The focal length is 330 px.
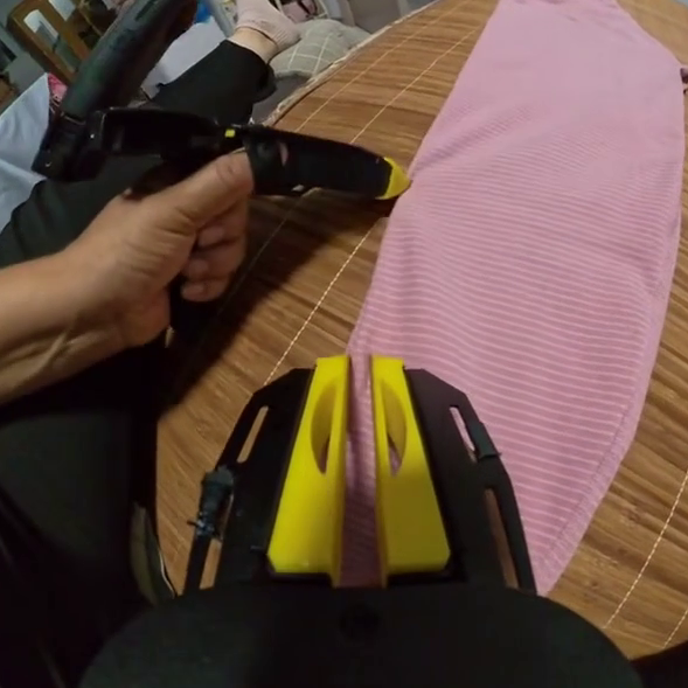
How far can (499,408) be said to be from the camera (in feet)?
0.535

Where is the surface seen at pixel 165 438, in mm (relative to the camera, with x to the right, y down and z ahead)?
(-145, 72, 234)

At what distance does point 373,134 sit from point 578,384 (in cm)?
26.5

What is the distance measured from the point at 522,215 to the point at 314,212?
0.155m

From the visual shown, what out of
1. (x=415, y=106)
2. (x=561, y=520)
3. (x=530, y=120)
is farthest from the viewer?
(x=415, y=106)

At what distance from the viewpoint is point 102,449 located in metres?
0.192

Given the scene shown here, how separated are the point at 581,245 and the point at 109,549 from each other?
0.383 metres

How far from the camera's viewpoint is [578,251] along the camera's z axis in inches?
6.60

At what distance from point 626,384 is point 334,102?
369 millimetres

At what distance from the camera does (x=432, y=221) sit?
20.6cm

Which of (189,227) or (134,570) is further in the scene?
(134,570)

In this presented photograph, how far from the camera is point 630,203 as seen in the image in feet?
0.520

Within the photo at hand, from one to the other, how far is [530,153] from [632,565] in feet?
0.935

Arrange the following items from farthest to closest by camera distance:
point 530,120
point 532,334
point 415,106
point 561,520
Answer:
point 415,106
point 530,120
point 532,334
point 561,520

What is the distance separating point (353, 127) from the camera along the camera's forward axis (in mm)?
280

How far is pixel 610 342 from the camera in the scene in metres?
0.147

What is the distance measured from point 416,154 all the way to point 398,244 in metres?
0.088

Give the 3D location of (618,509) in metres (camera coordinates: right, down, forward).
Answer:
(0.154, 0.090, 0.127)

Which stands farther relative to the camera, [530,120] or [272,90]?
[272,90]

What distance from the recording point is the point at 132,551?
7.87 inches

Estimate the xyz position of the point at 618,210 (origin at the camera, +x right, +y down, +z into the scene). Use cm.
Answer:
(17.9, -9.4, 16.1)

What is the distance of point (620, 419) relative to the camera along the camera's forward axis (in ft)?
0.439

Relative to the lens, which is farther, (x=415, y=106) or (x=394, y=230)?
(x=415, y=106)
